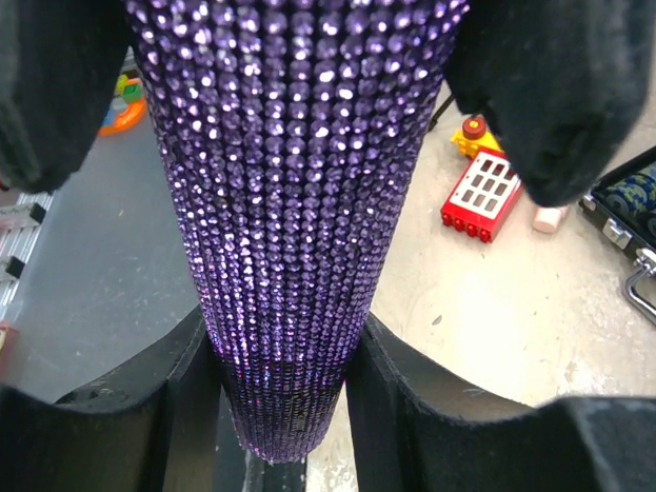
What's the depth to the surface at column 596, row 318? Measure in millimeters. Just the number. 479
Tell me the distance from the viewpoint to the surface at column 86, row 209. Measure in millimeters. Just the number. 750
What distance is the surface at column 300, row 402 from the camera at? Measure in millimeters. Just the number. 109
